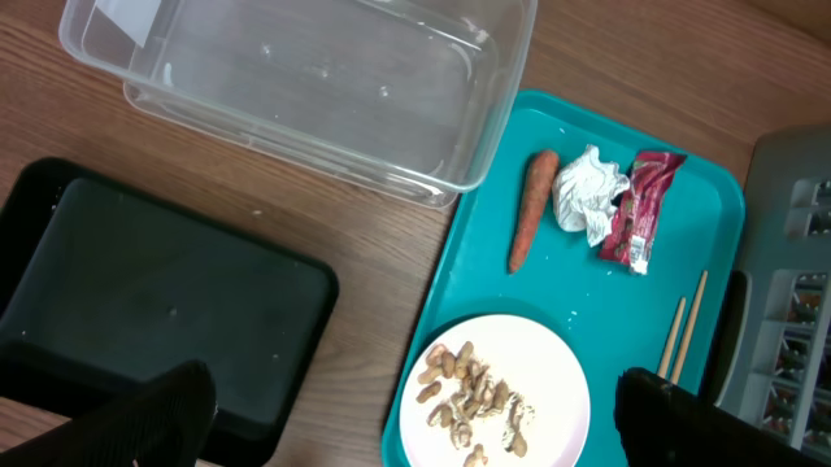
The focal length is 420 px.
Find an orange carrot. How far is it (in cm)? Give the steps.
Position in the image: (543, 166)
Edge pixels: (511, 273), (548, 151)
Size in pixels = √((548 − 511)² + (273 − 151)²) = 127 px
True size ≈ 12.4 cm
Depth = focal length × true size ÷ size in pixels = 420 × 12.4 ÷ 127 = 41.0 cm
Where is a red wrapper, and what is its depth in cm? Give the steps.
Position in the image: (627, 244)
Edge pixels: (622, 262), (660, 152)
Size in pixels = √((660 − 622)² + (262 − 152)²) = 116 px
True size ≈ 12.3 cm
Depth = focal length × true size ÷ size in pixels = 420 × 12.3 ÷ 116 = 44.5 cm
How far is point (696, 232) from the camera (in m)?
0.46
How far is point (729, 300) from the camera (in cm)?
44.8
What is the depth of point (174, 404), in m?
0.08
